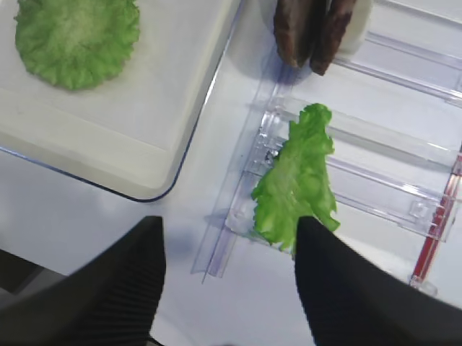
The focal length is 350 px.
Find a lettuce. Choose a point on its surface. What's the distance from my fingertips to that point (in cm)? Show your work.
Where the fingertips would meet: at (231, 234), depth ≈ 12.2 cm
Lettuce: at (74, 43), depth ≈ 31.1 cm
Forward = object depth − fingertip depth = 31.1 − 12.2 = 18.9 cm
Right of the fingertips ≈ -13.8 cm
Down from the fingertips ≈ -12.9 cm
Straight-line distance = √(forward² + right² + down²) = √(18.9² + (-13.8)² + (-12.9)²) = 26.7 cm
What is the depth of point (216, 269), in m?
0.319
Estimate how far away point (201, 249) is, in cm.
32.0
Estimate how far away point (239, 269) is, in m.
0.317
